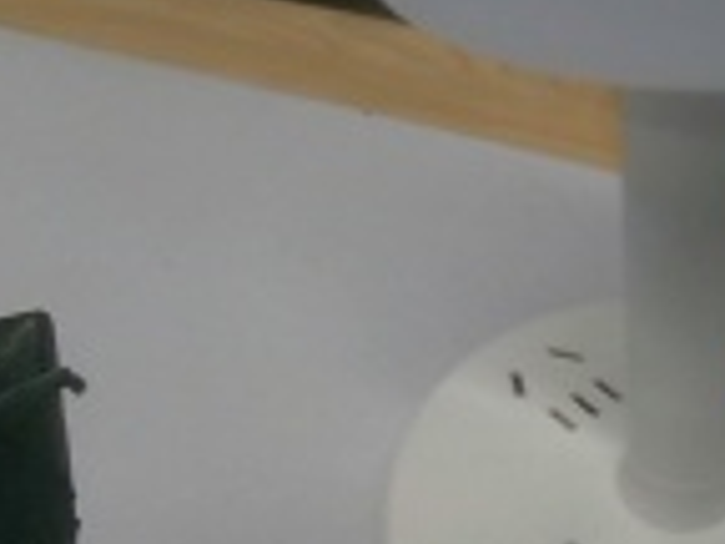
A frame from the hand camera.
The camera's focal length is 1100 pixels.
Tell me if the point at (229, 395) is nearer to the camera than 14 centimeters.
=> no
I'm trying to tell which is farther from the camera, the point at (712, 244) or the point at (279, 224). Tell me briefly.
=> The point at (279, 224) is the farther one.
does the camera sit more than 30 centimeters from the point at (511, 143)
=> yes
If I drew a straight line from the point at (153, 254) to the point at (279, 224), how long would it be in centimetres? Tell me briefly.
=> Somewhere around 3.9 centimeters.
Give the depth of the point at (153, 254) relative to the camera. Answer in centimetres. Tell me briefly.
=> The depth is 34.0 centimeters.
